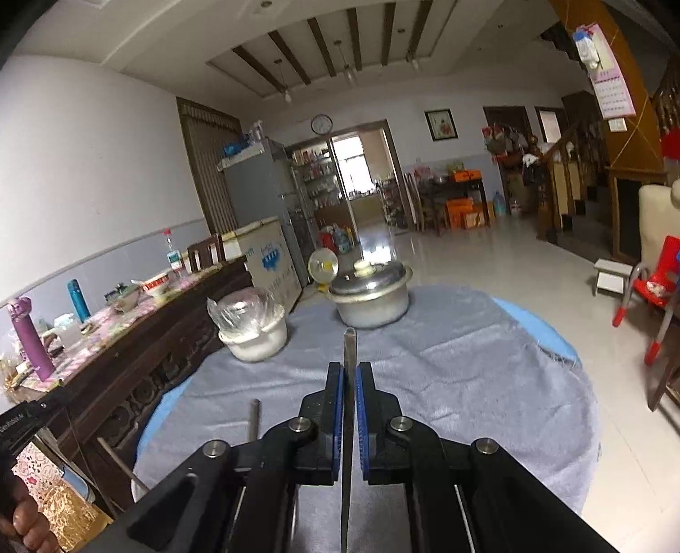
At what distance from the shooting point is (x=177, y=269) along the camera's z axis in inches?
40.86

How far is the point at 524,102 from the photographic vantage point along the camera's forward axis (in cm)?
369.7

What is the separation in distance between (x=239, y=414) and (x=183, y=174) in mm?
2605

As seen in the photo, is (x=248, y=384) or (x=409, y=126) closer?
(x=248, y=384)

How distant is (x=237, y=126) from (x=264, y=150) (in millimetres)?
1443

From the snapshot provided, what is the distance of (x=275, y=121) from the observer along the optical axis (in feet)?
14.303

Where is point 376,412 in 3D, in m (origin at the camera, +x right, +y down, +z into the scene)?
(0.012, 0.045, 0.084)

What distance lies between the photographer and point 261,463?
0.060 meters

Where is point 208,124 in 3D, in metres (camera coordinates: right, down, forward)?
(-1.652, -1.939, 2.814)

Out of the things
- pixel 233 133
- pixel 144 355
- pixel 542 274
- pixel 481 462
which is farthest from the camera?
pixel 233 133

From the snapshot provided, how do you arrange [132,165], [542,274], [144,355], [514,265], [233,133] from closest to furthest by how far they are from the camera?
[144,355] < [132,165] < [542,274] < [514,265] < [233,133]

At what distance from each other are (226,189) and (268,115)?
2147 millimetres

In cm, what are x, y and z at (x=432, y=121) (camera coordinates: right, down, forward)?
(160.3, -277.2, 414.3)

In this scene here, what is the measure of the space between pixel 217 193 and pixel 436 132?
3.714 m

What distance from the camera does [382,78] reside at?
3.733 meters

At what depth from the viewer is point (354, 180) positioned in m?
4.951

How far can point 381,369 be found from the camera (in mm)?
487

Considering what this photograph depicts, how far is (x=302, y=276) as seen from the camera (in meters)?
3.128

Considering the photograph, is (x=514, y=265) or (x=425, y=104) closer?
(x=514, y=265)

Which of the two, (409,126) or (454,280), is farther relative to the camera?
(409,126)

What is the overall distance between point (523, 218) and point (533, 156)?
5.945 ft

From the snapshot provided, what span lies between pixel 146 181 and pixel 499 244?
3.659 m

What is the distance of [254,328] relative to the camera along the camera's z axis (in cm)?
60.3
